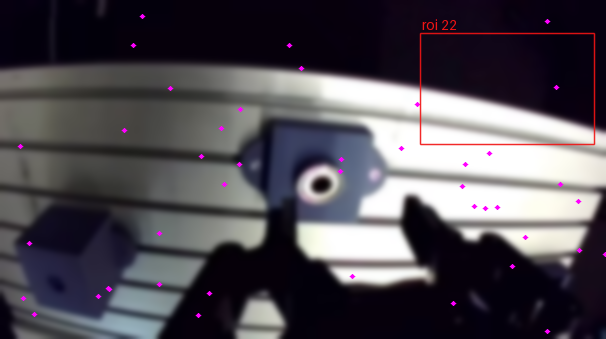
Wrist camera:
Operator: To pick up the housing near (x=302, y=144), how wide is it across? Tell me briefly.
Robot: It's about 0.079 meters across.
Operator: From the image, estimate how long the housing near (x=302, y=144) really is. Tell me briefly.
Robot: 0.119 meters end to end.
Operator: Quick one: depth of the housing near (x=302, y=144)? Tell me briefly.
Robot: Approximately 0.251 meters.
